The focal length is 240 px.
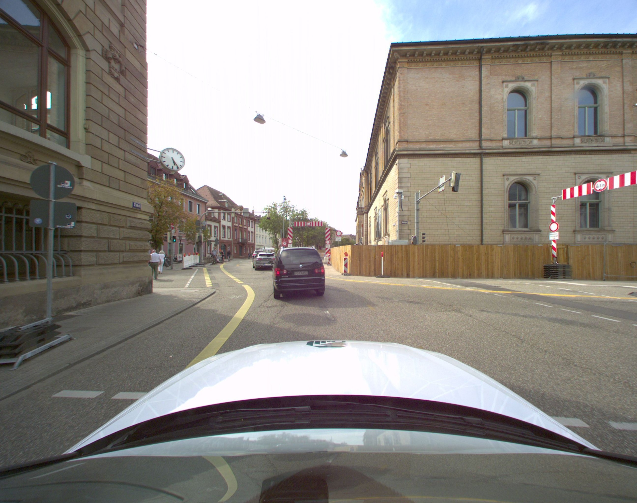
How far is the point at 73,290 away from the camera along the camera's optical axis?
604 centimetres

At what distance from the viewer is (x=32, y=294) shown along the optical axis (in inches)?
203

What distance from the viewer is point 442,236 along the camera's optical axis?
63.8 feet

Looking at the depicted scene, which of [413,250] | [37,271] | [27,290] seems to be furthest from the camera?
[413,250]

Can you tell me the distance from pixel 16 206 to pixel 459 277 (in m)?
17.6

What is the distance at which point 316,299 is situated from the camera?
779 centimetres

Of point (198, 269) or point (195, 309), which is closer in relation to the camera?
point (195, 309)

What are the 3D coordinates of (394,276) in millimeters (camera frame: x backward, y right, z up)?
(-14647, 4374, -1631)

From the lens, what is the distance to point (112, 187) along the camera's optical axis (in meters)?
7.41

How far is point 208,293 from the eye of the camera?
30.2 feet

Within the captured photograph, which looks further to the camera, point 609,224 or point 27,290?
point 609,224

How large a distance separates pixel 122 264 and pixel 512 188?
2566 centimetres

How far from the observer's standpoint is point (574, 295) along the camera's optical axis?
349 inches

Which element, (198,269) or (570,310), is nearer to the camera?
(570,310)

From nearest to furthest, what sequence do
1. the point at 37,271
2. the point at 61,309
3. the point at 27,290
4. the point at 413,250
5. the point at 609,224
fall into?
the point at 27,290
the point at 61,309
the point at 37,271
the point at 413,250
the point at 609,224

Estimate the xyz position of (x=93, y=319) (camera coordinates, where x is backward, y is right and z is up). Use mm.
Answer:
(-5474, -5272, -1570)

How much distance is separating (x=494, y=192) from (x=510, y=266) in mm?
7972

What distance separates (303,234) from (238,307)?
1924 inches

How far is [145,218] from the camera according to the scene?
347 inches

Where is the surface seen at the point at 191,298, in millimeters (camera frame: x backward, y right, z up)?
(-8322, -4600, -1654)

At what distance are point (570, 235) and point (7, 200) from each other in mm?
29985

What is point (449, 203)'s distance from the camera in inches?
765

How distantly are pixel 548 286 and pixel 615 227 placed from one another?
1573cm
